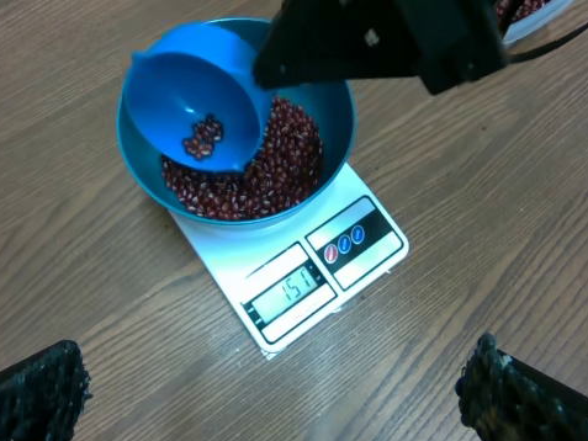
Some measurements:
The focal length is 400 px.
Query: Before the grasp: does the small blue scoop at x=194, y=97 fit within a 4 cm grip aperture? Answer yes or no.
Result: No
Query: How far away from the viewer does the blue bowl at x=340, y=129 sit? Report lengths in centimeters. Leave out the unit.
Result: 30.1
